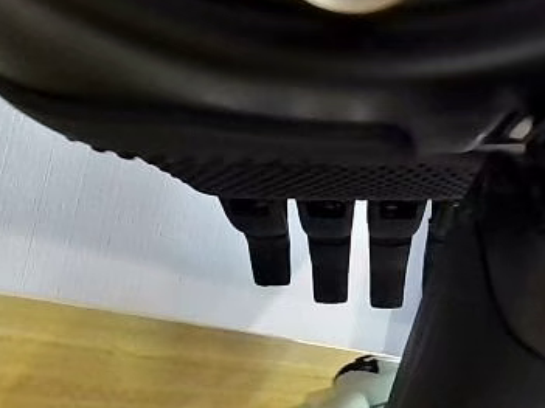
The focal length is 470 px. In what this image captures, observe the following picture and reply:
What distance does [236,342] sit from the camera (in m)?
0.192

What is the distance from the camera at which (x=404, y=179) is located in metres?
0.079

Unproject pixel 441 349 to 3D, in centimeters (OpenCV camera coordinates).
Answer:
(2.3, 2.0, 5.9)

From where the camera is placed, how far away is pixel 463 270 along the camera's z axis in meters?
0.056

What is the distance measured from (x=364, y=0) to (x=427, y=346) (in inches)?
1.73

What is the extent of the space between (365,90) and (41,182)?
170 millimetres

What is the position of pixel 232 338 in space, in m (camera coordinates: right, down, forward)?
(-0.016, 0.055, 0.191)

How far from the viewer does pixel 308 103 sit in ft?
0.182

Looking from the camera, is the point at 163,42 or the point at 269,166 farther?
the point at 269,166

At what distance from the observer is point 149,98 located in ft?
0.200

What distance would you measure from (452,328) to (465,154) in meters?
0.023

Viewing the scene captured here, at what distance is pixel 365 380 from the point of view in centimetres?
14.5

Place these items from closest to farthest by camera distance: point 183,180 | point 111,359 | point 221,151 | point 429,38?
point 429,38 → point 221,151 → point 183,180 → point 111,359

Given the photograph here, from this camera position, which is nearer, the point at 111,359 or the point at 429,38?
the point at 429,38

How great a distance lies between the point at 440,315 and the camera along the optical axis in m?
0.060

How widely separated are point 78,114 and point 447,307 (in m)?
0.052

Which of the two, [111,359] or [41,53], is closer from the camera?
[41,53]

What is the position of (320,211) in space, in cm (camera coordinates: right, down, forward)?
(1.5, 0.2, 14.7)

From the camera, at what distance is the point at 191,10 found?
51 millimetres

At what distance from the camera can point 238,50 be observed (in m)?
0.053

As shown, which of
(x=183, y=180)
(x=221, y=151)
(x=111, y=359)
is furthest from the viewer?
(x=111, y=359)

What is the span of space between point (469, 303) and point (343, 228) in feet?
0.316
